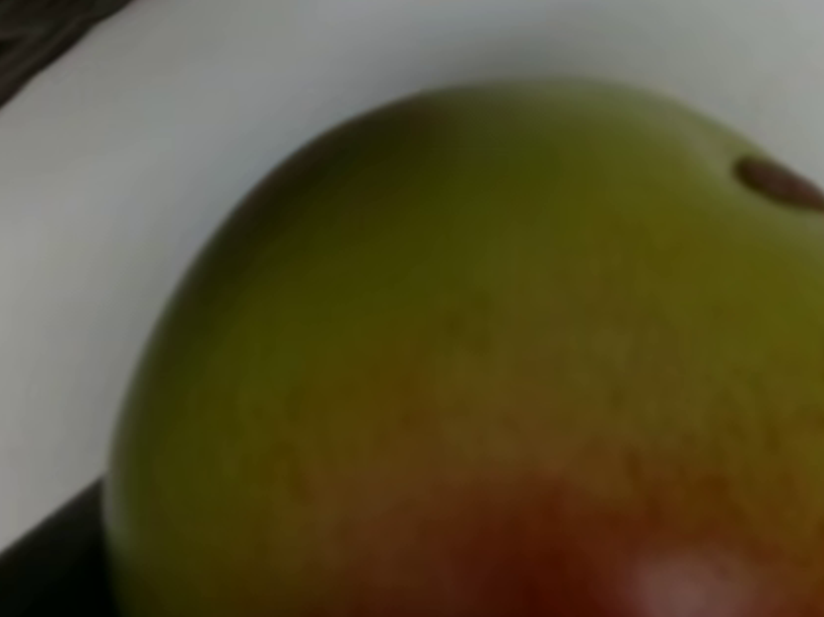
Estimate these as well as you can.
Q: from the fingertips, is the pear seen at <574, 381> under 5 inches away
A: Yep
